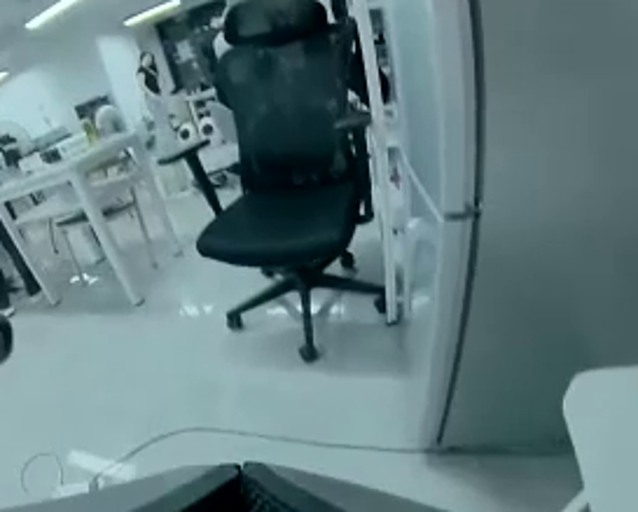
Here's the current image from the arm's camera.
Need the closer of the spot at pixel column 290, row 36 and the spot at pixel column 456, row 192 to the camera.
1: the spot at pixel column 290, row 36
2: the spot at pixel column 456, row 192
2
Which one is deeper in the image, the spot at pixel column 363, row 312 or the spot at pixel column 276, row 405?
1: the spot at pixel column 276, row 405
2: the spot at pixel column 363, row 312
2
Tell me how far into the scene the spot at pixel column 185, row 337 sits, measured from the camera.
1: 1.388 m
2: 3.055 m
1
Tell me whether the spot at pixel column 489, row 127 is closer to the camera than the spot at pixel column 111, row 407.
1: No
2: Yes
2
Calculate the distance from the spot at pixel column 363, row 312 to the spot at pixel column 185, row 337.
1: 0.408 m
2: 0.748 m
2
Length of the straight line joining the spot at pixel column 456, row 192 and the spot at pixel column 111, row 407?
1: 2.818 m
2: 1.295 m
2
